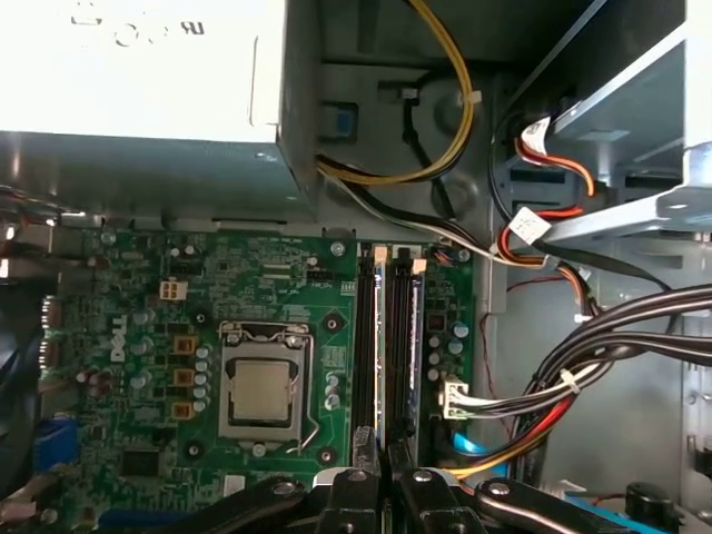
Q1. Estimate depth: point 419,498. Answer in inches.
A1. 3.7 in.

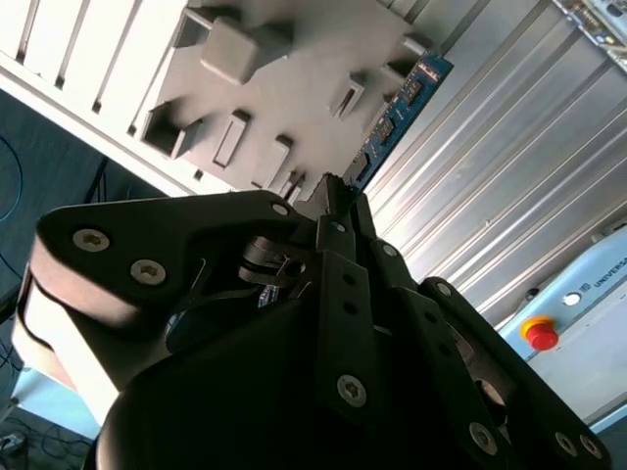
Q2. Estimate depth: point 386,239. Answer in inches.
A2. 16.9 in.

